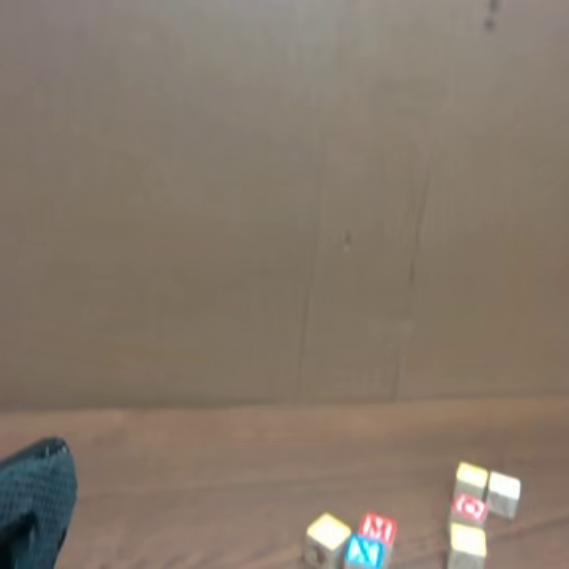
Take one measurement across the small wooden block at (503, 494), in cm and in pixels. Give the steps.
Physical span ≈ 4.0 cm
Edge pixels: (501, 514), (506, 475)
Span in the image = sqrt((506 - 501)^2 + (514 - 475)^2) = 39 px
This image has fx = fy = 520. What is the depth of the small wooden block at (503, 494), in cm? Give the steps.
Distance from the camera = focal length * physical span / span in the image = 520 * 4.0 / 39 = 53.3 cm
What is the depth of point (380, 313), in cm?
72.3
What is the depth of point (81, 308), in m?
0.629
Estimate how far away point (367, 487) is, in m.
0.563
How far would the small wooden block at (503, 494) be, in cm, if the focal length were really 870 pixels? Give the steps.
Distance from the camera = focal length * physical span / span in the image = 870 * 4.0 / 39 = 89.2 cm
